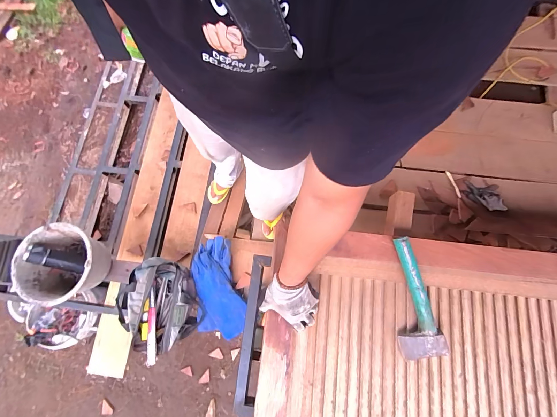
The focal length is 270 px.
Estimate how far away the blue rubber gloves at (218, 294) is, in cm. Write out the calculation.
Opposite edges: (214, 237), (227, 340)
True span: about 41.6 cm
Span in pixels = sqrt((227 - 214)^2 + (340 - 237)^2) = 104 px
Depth = focal length * true span / span in pixels = 270 * 41.6 / 104 = 108.0 cm
